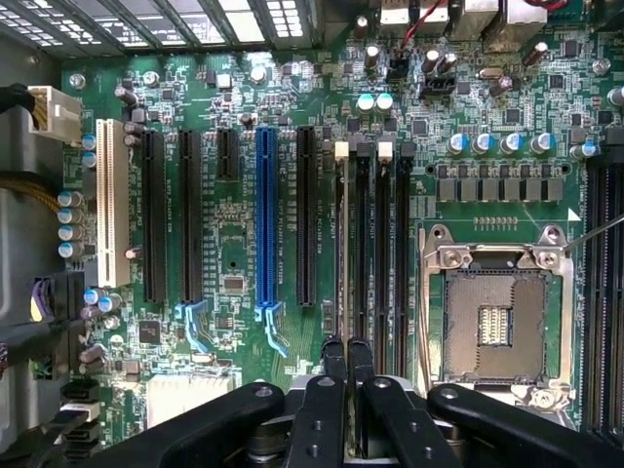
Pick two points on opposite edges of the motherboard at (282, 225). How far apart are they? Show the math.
Real size ≈ 27.3 cm
Edges: (64, 234), (594, 214)
Apparent size = sqrt((594 - 64)^2 + (234 - 214)^2) = 530 px
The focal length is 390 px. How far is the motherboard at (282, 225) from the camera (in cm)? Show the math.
Depth = focal length * real size / apparent size = 390 * 27.3 / 530 = 20.1 cm
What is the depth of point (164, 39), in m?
0.19
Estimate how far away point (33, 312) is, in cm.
17.7
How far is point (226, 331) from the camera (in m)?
0.21
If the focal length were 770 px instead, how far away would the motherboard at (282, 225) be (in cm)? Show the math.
Depth = focal length * real size / apparent size = 770 * 27.3 / 530 = 39.7 cm
